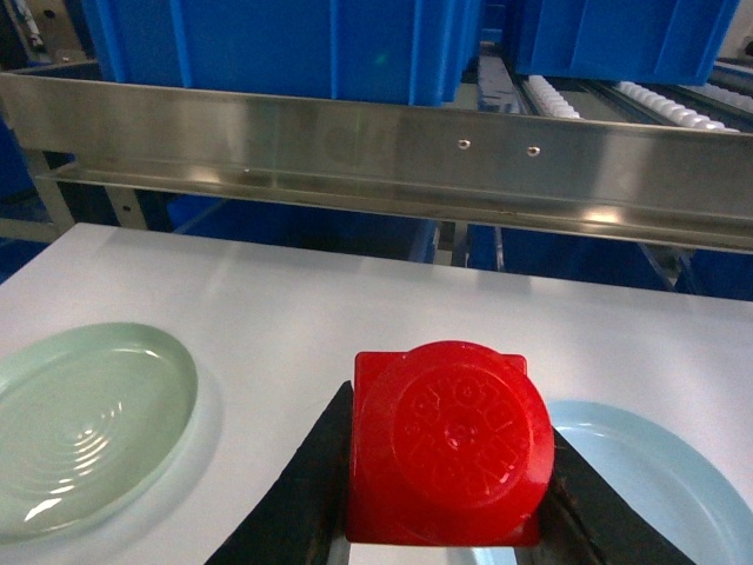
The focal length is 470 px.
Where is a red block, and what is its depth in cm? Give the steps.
Position in the image: (453, 444)
Edge pixels: (352, 439), (553, 450)
Size in pixels = sqrt((553 - 352)**2 + (450 - 439)**2) = 201 px
Physical size ~ 3.0 cm
Depth = focal length * physical size / size in pixels = 470 * 3.0 / 201 = 7.0 cm
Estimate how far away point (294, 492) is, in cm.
6.5
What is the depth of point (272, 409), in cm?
37.1
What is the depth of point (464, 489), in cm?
6.5
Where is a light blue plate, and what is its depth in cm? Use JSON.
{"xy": [665, 479], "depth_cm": 33.0}
